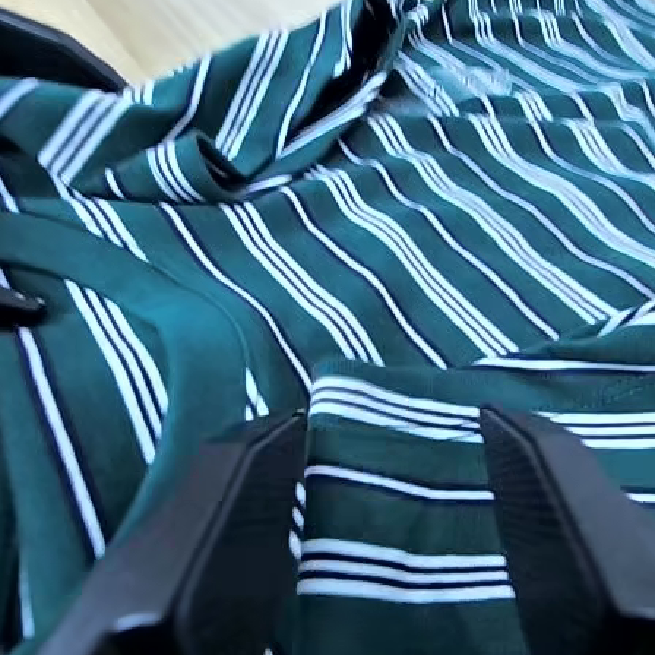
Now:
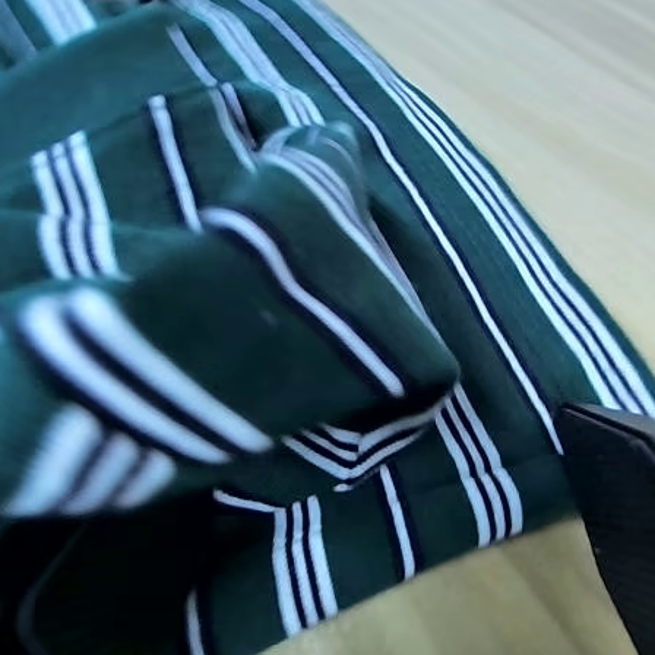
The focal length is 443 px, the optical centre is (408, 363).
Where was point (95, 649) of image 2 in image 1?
on the gripper
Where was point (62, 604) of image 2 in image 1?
on the gripper
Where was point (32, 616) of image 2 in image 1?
on the gripper
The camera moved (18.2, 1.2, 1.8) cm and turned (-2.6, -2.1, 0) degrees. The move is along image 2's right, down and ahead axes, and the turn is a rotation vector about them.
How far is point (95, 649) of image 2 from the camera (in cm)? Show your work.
Match in image 1: it moves with the camera, so can't triangulate
Estimated depth ≈ 5.9 cm
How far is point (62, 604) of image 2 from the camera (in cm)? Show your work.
Match in image 1: it moves with the camera, so can't triangulate
Estimated depth ≈ 5.6 cm
